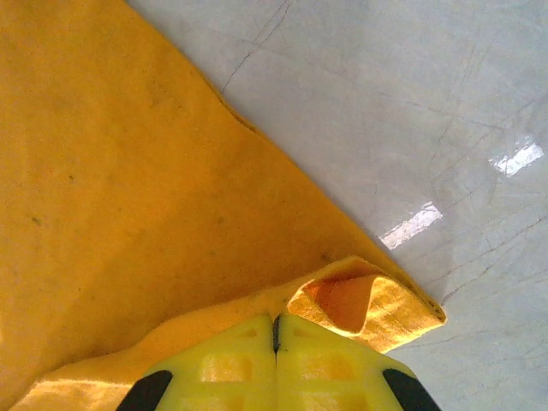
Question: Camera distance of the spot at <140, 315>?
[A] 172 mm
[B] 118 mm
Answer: A

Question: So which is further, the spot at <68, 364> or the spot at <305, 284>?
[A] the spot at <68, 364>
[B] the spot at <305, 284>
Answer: A

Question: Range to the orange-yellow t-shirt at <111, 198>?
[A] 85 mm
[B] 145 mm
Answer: B

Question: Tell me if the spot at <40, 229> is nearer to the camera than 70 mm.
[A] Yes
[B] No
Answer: B

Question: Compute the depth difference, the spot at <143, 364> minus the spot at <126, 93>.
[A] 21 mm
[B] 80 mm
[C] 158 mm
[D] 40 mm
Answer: D

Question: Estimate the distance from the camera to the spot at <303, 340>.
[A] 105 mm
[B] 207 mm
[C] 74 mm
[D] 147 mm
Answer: C

